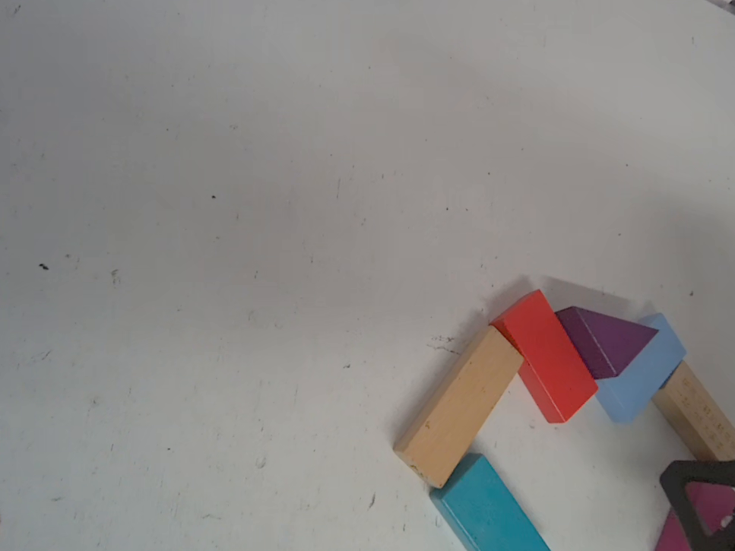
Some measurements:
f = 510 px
### In the camera's frame, with x right, y down, z forward, what is the (x, y, z) position of the purple triangle in centimetres?
(12.1, 2.3, 26.5)

